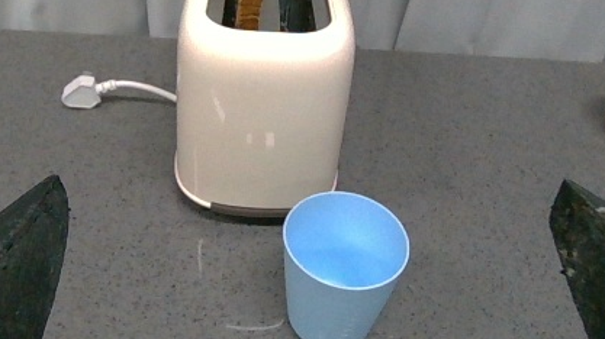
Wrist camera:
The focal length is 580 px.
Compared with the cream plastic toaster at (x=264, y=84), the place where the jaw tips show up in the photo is lower.
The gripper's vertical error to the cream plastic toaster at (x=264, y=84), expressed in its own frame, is 0.122 m down.
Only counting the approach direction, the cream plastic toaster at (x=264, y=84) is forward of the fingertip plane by 0.265 m.
